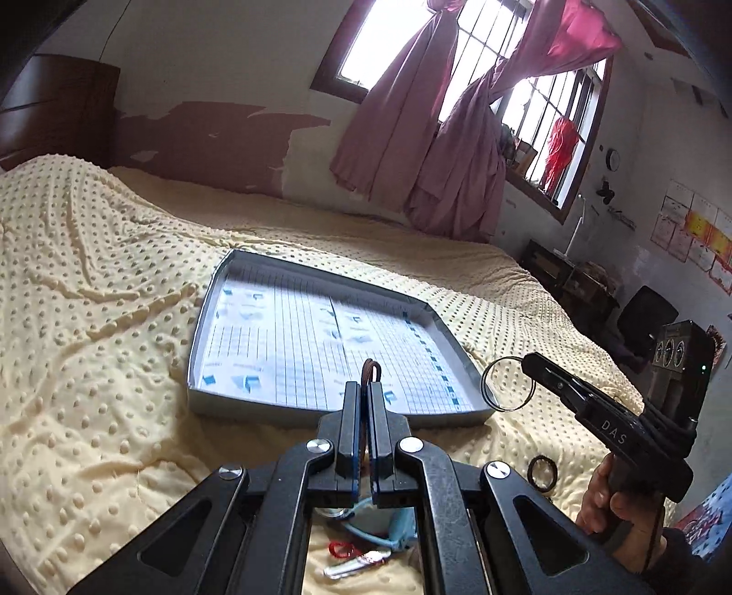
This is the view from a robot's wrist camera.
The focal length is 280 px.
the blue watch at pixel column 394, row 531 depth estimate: 179 millimetres
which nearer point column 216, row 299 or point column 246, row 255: point column 216, row 299
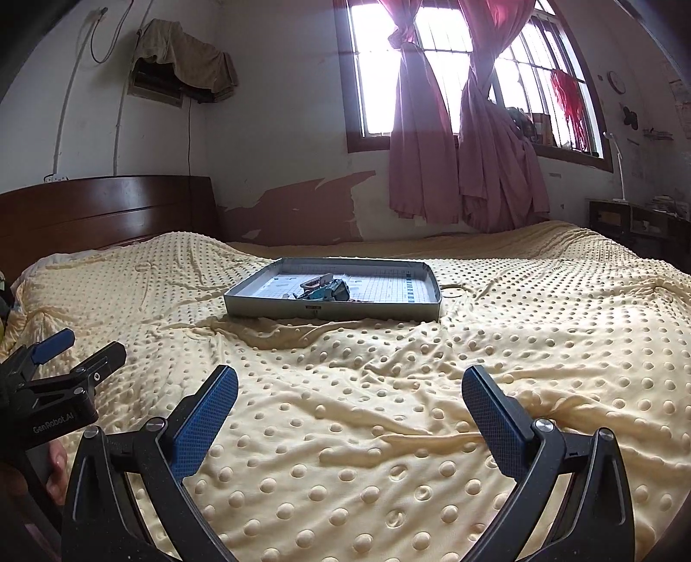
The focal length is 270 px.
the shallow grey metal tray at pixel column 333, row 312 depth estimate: 380 millimetres
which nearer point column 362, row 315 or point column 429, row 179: point column 362, row 315
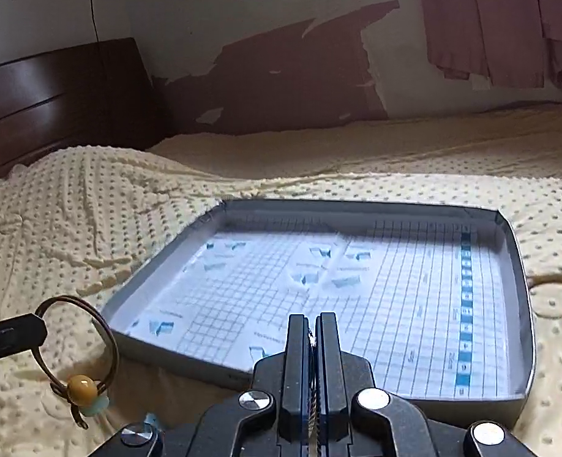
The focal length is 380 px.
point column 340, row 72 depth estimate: 1138 millimetres
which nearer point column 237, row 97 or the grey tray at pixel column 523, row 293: the grey tray at pixel column 523, row 293
